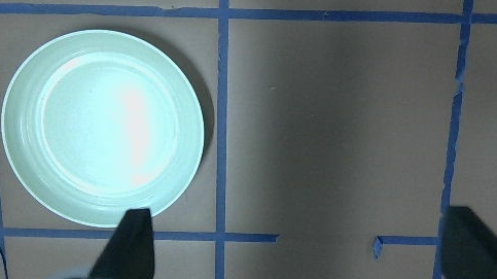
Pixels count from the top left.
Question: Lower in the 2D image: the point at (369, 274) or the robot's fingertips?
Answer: In the 2D image, the point at (369, 274) appears lower than the robot's fingertips.

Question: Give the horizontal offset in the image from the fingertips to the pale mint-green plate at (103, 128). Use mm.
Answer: It's 180 millimeters to the left.

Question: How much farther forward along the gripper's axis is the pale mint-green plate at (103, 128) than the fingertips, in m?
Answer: Roughly 0.325 meters.

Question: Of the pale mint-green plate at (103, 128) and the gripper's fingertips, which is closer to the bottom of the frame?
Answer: The gripper's fingertips are nearer the bottom of the frame than the pale mint-green plate at (103, 128).

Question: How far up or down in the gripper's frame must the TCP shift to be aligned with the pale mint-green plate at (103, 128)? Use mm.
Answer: It's 53 millimeters down.

